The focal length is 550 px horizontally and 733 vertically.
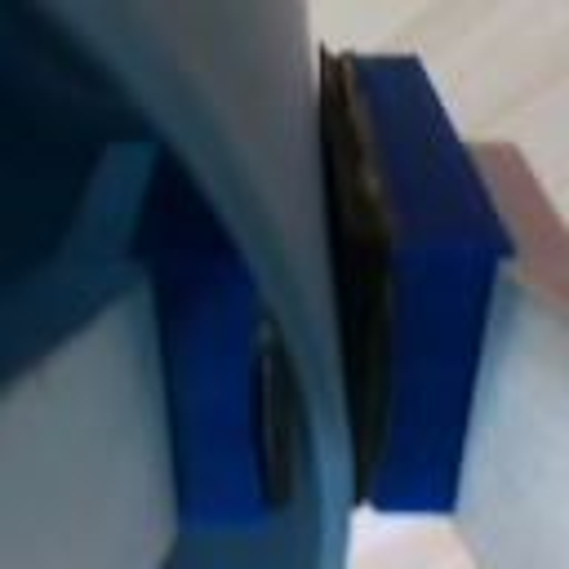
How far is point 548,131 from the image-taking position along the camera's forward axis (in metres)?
0.159

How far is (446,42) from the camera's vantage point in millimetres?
142

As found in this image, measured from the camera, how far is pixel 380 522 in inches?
9.77

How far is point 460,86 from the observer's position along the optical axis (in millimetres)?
149

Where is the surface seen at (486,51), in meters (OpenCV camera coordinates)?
(0.052, -0.045, 0.144)

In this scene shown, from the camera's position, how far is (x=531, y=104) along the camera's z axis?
15.4 centimetres

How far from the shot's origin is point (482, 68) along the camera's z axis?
0.147 m

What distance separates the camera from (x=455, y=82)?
0.485ft

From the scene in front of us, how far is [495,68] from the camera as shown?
0.483ft

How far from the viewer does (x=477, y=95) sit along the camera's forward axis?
150mm
